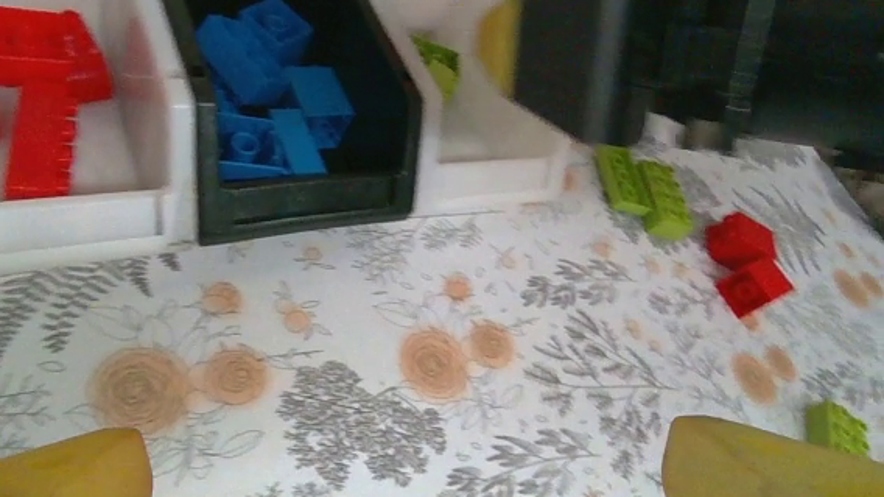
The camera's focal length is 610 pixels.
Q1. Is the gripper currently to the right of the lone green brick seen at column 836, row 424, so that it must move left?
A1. No.

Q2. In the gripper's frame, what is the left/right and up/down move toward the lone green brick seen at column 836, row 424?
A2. Right 29.9cm and down 22.5cm.

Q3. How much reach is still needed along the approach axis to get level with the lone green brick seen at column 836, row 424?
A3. ~24.3cm.

